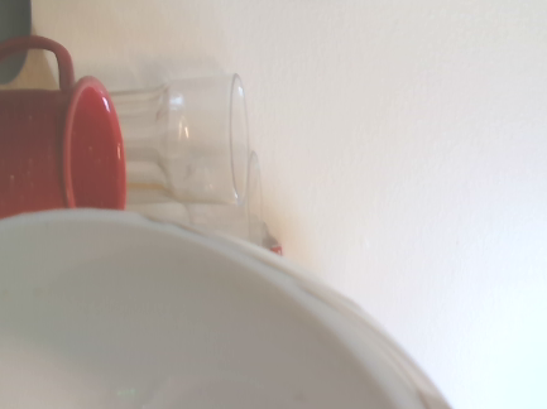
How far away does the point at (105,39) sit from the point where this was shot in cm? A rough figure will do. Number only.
55
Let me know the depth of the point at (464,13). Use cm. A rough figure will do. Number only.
55
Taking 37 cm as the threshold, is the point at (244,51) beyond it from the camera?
Yes
